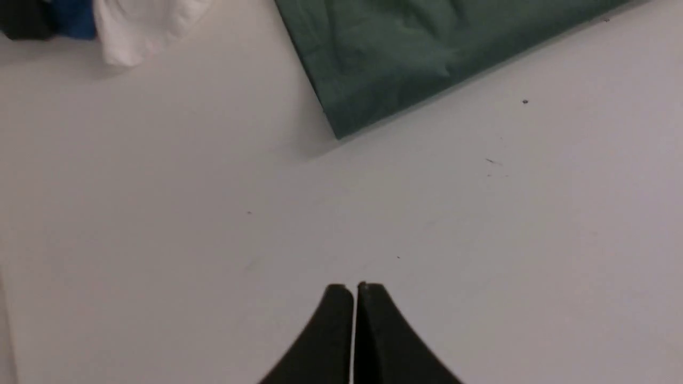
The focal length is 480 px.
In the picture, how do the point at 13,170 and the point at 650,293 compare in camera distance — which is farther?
the point at 13,170

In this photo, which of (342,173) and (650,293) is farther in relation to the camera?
(342,173)

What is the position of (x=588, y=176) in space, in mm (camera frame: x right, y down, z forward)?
(196, -17, 388)

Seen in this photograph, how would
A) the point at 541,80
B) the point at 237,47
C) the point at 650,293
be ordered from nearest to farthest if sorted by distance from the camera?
the point at 650,293 → the point at 541,80 → the point at 237,47

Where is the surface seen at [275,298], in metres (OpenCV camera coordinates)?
(-0.059, 0.087, 0.419)

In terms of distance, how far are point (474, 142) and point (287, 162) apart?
0.556 feet

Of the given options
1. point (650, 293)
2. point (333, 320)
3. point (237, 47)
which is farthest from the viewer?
point (237, 47)

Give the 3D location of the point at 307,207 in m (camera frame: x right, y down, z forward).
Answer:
(-0.033, 0.008, 0.436)

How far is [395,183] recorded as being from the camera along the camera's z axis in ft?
1.388

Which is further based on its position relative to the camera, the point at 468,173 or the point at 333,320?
the point at 468,173

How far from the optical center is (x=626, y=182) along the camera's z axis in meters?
0.381

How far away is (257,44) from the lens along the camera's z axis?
493mm

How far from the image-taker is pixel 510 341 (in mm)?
368

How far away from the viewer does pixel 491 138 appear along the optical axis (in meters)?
0.414

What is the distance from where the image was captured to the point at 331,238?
0.423 m

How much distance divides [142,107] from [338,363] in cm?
49.0

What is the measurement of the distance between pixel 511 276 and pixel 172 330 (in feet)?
0.971

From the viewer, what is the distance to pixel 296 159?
1.478 ft

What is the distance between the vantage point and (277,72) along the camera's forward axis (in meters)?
0.479

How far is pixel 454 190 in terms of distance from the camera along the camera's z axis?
40.9 cm

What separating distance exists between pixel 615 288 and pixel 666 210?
72mm

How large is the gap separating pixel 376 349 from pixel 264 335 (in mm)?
349

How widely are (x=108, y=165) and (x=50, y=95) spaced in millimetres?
123
